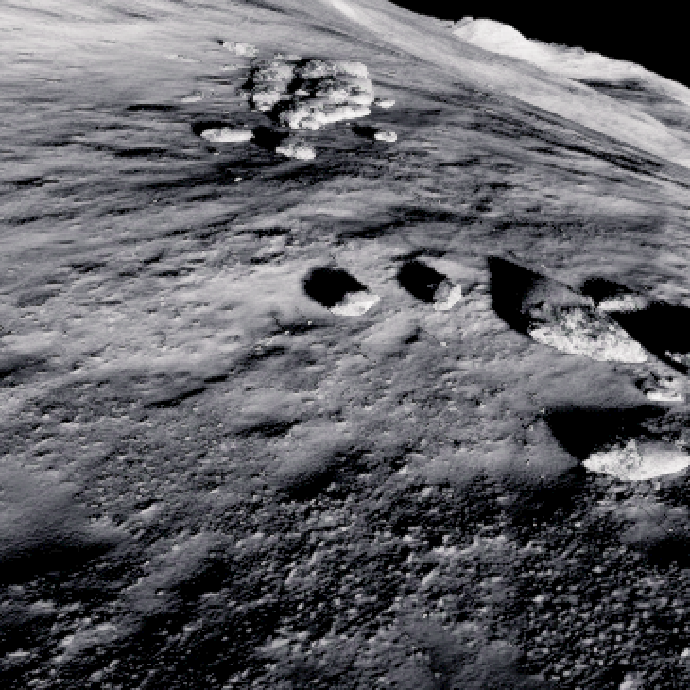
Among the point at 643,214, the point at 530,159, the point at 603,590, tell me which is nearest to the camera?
the point at 603,590

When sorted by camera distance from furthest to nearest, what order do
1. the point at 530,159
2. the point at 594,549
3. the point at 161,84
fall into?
the point at 161,84 → the point at 530,159 → the point at 594,549

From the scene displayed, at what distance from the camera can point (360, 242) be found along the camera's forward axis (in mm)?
9759

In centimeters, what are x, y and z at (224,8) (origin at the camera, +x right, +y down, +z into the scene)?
(-460, -1309, 2527)

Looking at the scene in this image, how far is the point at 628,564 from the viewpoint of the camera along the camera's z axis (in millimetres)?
5007

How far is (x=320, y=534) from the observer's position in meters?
5.41

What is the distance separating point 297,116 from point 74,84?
242 inches

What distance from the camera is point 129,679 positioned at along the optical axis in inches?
170

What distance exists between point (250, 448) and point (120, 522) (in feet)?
4.73

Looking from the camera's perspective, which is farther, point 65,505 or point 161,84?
point 161,84

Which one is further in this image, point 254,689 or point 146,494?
point 146,494

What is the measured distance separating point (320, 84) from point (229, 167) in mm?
5449

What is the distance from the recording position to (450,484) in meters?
5.89

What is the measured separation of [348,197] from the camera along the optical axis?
11283 mm

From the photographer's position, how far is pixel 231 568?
5118 millimetres

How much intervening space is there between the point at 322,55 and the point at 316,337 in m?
17.2

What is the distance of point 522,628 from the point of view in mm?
4511

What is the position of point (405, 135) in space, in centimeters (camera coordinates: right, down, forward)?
(147, -483, 1439)

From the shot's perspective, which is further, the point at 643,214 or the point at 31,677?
the point at 643,214

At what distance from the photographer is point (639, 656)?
14.0ft

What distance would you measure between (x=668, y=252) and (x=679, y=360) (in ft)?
14.6

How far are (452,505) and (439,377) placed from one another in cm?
205

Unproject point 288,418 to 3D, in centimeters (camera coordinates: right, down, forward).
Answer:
(-61, 85, 682)
